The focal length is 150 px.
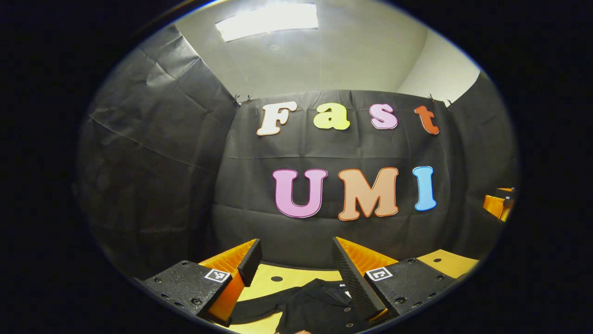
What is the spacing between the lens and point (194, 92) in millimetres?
570

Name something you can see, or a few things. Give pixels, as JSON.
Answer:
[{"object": "ceiling light", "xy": [268, 21]}, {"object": "wooden table", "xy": [268, 287]}, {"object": "black garment", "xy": [315, 306]}]

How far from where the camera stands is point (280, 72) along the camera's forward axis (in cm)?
117.2

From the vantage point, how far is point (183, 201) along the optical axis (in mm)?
561

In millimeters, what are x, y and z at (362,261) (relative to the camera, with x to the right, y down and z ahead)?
(54, 86, 88)

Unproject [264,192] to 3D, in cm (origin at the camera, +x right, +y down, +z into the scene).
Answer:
(-17.5, 15.0, 79.4)

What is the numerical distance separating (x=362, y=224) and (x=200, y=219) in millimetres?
889

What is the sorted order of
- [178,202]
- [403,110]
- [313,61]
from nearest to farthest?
1. [178,202]
2. [403,110]
3. [313,61]

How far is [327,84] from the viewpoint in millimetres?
1313

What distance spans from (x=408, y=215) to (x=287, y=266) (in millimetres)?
712

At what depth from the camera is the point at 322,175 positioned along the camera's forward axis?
746 mm

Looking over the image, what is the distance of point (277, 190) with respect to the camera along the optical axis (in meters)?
0.785

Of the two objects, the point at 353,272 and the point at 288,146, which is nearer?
the point at 353,272

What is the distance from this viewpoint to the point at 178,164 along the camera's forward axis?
538 millimetres

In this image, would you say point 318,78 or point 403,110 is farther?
point 318,78

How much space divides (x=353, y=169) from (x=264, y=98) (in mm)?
972

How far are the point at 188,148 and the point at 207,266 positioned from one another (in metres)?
0.763

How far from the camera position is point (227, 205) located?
0.818m
